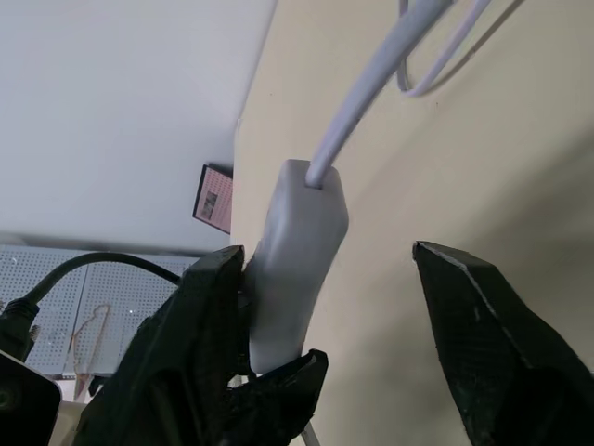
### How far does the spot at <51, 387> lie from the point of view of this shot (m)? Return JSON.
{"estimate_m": 0.136}

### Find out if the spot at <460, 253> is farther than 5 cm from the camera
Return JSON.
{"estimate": true}

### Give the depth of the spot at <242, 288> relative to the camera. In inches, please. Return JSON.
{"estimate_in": 3.7}

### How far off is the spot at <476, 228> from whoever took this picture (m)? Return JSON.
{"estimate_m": 0.145}

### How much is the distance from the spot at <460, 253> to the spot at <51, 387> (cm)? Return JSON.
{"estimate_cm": 15.0}

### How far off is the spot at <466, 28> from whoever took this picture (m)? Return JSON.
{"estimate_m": 0.164}

